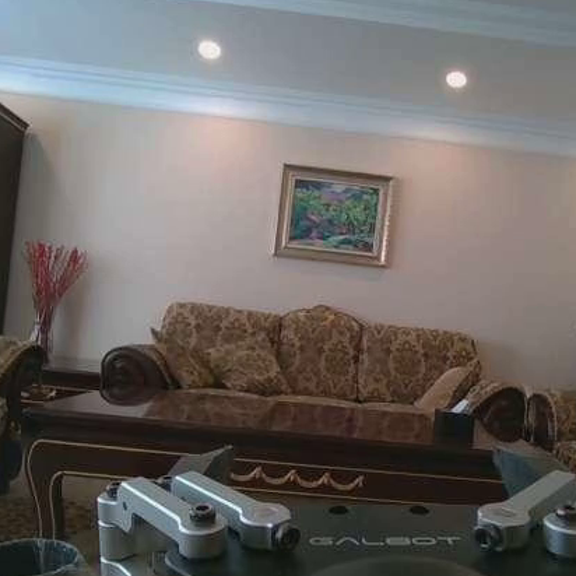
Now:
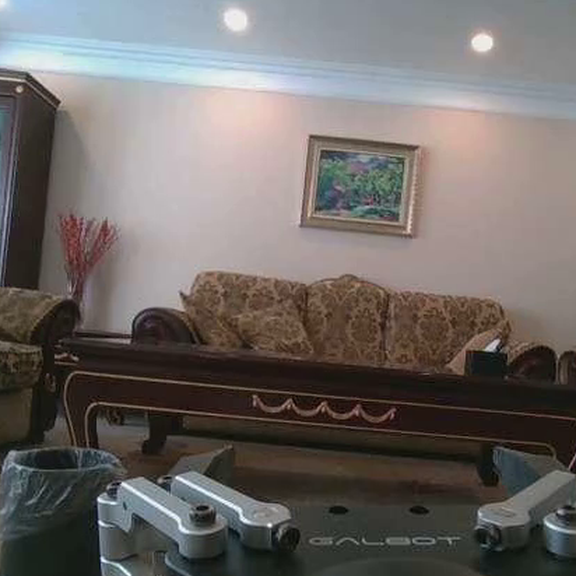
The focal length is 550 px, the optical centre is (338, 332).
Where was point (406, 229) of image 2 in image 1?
[379, 260]
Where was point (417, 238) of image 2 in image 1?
[390, 269]
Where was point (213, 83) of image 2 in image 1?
[186, 109]
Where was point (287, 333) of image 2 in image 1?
[259, 368]
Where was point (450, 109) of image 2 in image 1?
[425, 141]
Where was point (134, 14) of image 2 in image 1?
[106, 41]
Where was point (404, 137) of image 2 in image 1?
[378, 168]
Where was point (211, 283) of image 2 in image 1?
[184, 314]
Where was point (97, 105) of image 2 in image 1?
[67, 129]
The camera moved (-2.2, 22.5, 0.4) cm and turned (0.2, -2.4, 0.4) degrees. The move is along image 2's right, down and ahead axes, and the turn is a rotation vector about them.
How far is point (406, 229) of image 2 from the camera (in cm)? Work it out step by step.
Match in image 1: (379, 260)
Lens distortion: small
Corrected for the turn = (379, 260) rotated by (-0.2, 2.4, -0.4) degrees = (402, 261)
Shift in y = 261 − 229 = 32 px
Pixels from centre = 261 − 332 = -71 px
Depth = (focal length × move down − pixels from centre × move ahead) ÷ shift = (550 × 22.5 − (-71) × 0.4) ÷ 32 = (12375 − (-28.4)) ÷ 32 = 12403.4 ÷ 32 = 387.6 cm
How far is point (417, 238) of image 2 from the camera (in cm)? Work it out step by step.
Match in image 1: (390, 269)
Lens distortion: small
Corrected for the turn = (390, 269) rotated by (-0.2, 2.4, -0.4) degrees = (413, 270)
Shift in y = 270 − 238 = 32 px
Pixels from centre = 270 − 332 = -62 px
Depth = (focal length × move down − pixels from centre × move ahead) ÷ shift = (550 × 22.5 − (-62) × 0.4) ÷ 32 = (12375 − (-24.8)) ÷ 32 = 12399.8 ÷ 32 = 387.5 cm
